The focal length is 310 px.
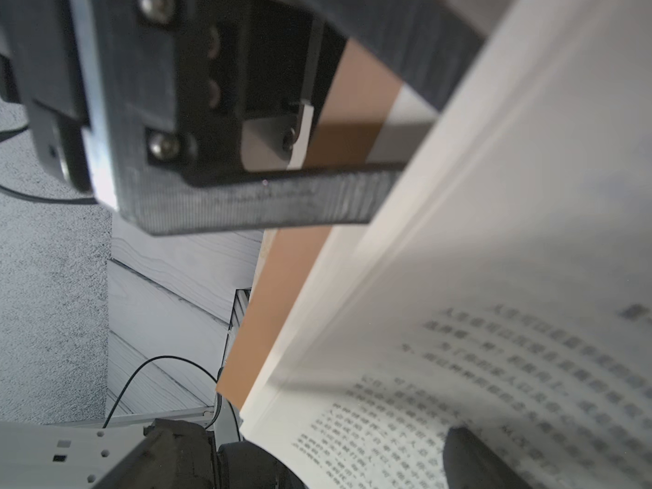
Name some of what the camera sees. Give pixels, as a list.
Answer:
- cover [348, 105]
- printed page [543, 297]

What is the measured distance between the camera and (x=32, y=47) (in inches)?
2.13

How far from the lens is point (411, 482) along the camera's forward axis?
0.362ft

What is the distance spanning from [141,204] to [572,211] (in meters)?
0.079

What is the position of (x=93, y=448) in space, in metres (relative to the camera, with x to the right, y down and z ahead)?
(-0.184, 0.150, 0.233)

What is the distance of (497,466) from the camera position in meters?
0.077

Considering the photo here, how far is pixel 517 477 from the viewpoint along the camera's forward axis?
0.236 ft

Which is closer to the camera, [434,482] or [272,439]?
[434,482]

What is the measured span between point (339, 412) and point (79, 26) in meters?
0.116

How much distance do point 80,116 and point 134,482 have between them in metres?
0.074

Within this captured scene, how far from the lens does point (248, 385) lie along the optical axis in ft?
0.408

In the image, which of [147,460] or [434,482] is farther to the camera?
[434,482]

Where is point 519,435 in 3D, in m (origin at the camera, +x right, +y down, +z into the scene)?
(0.050, 0.046, 0.084)

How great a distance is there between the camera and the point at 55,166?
64 millimetres

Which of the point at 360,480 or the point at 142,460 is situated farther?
the point at 360,480

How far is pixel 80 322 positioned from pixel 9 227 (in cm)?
16.3

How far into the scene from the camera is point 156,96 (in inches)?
2.02

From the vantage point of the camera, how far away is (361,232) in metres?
0.071
